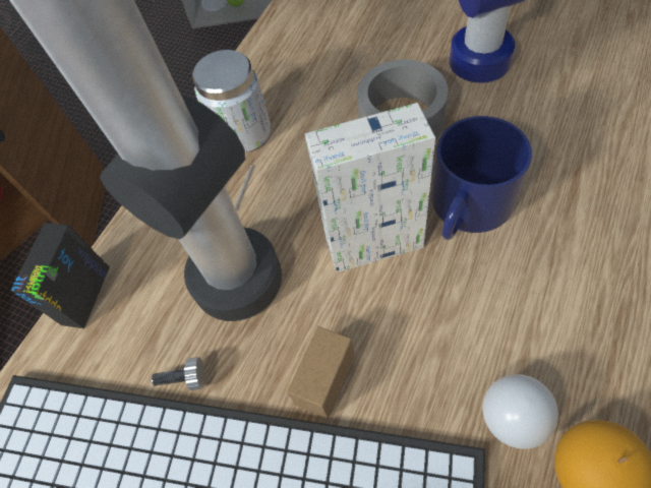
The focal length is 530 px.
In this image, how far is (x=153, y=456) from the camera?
451 mm

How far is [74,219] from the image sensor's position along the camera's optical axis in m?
1.351

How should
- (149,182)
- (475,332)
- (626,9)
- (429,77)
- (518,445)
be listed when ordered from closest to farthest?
(149,182)
(518,445)
(475,332)
(429,77)
(626,9)

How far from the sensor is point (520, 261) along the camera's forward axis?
1.719 ft

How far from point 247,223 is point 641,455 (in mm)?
407

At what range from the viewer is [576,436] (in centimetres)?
39.4

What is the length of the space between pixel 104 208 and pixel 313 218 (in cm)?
110.3

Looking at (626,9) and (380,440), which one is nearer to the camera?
(380,440)

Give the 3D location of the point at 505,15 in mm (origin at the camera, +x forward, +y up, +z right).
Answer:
(586, 251, 197)

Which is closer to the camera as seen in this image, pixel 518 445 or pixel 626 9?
pixel 518 445

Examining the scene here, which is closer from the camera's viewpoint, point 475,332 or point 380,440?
point 380,440

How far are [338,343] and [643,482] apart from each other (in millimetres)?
239

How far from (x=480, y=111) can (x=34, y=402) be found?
55.5 cm

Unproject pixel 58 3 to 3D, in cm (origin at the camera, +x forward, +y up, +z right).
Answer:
(24.7, 11.1, -12.3)

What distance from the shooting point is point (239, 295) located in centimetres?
49.8

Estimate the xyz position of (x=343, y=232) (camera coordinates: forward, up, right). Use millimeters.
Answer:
(477, 10, 16)

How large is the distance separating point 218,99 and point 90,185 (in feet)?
3.380

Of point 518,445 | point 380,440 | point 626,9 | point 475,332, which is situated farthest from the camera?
point 626,9

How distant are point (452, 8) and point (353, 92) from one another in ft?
0.645

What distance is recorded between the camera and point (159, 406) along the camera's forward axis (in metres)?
0.475

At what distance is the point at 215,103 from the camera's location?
560mm

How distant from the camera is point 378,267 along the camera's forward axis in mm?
537

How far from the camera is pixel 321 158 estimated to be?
1.310 feet
